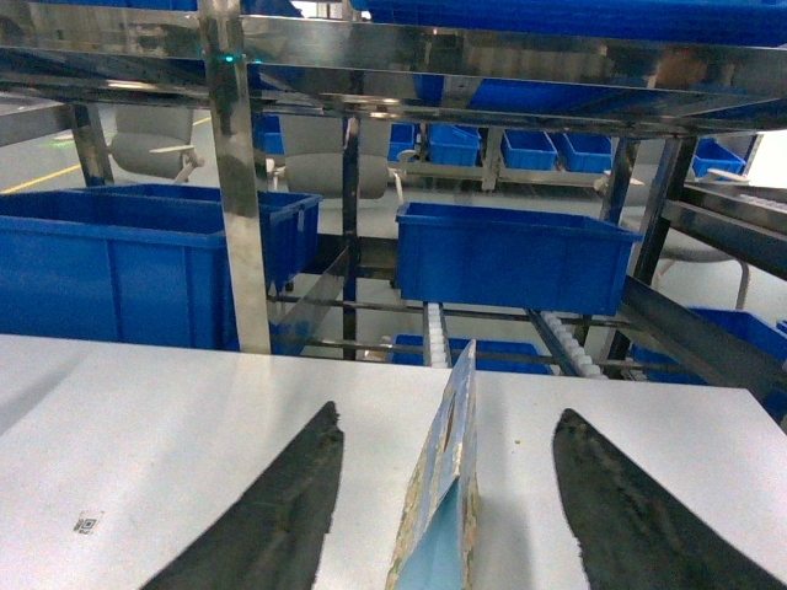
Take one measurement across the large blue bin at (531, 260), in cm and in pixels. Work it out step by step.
Actual size ≈ 44.6 cm
Edges: (398, 250), (625, 267)
Size in the image = √((625 - 398)² + (267 - 250)²) = 228 px
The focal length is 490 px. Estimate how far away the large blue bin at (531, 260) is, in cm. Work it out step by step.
Distance from the camera = focal length · actual size / size in the image = 490 · 44.6 / 228 = 95.9 cm
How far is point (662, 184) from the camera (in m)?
1.09
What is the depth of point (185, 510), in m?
0.39
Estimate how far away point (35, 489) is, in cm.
39.4
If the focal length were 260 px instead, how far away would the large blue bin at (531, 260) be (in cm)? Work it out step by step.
Distance from the camera = focal length · actual size / size in the image = 260 · 44.6 / 228 = 50.9 cm
